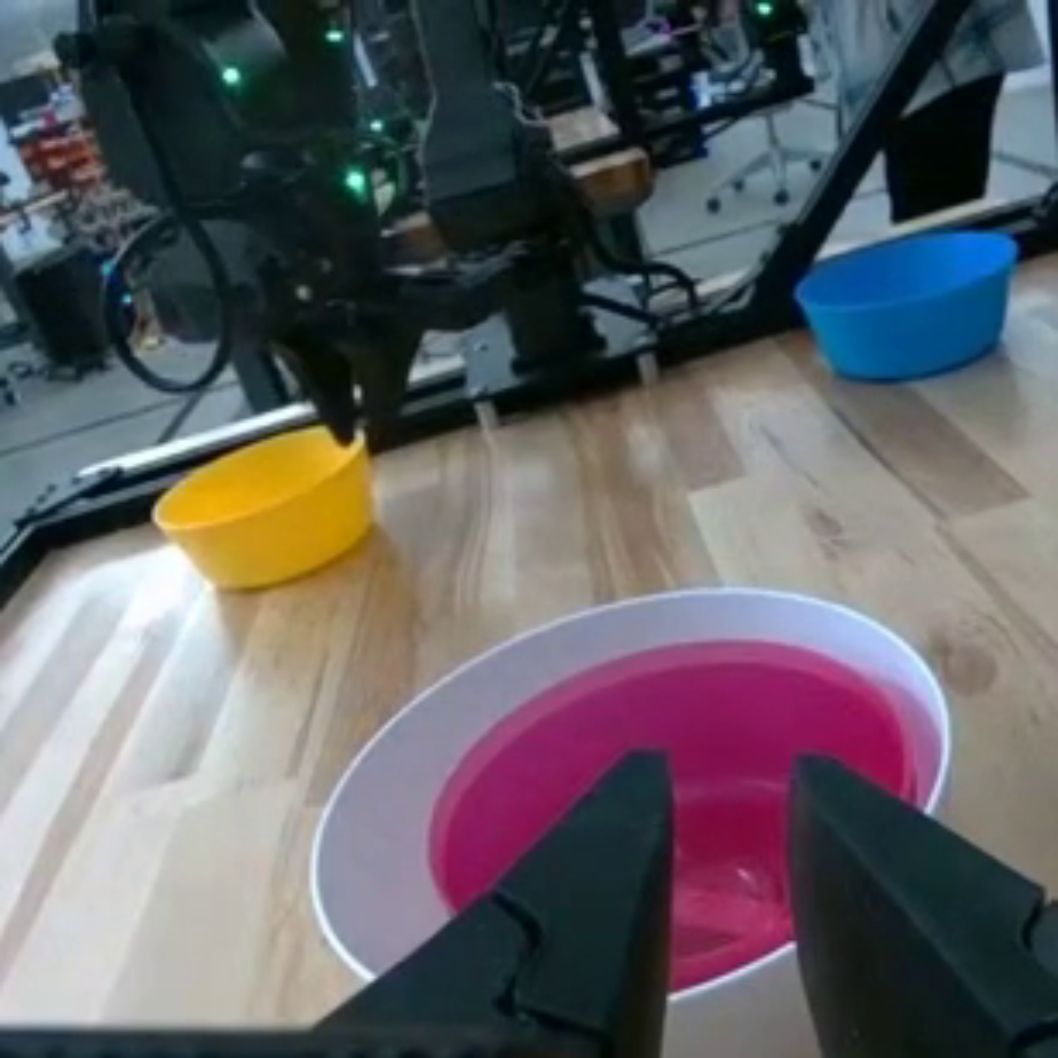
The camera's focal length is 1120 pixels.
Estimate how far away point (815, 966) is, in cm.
9.4
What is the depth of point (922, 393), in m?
0.565
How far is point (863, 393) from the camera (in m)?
0.587
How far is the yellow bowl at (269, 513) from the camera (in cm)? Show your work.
Real size: about 10.2 cm
Opposite edges: (177, 543), (369, 479)
Apparent size = sqrt((369 - 177)^2 + (543 - 479)^2) = 202 px
Depth = focal length * real size / apparent size = 1120 * 10.2 / 202 = 56.6 cm
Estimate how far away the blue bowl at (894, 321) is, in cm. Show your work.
Real size: about 10.3 cm
Opposite edges: (814, 335), (1009, 280)
Apparent size = sqrt((1009 - 814)^2 + (335 - 280)^2) = 203 px
Depth = focal length * real size / apparent size = 1120 * 10.3 / 203 = 56.8 cm
